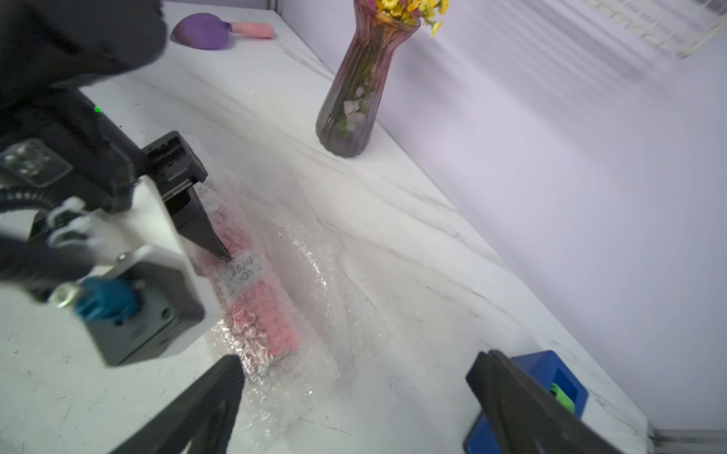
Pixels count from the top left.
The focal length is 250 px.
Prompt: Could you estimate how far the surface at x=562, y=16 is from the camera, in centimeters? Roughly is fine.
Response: 34cm

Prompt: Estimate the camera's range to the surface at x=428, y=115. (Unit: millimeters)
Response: 522mm

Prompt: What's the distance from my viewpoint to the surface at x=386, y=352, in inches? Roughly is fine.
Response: 12in

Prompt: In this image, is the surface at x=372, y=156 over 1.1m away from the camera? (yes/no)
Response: No

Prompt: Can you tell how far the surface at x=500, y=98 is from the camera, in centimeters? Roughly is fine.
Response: 43cm

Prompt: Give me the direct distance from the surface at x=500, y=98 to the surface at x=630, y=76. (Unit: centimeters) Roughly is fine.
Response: 15cm

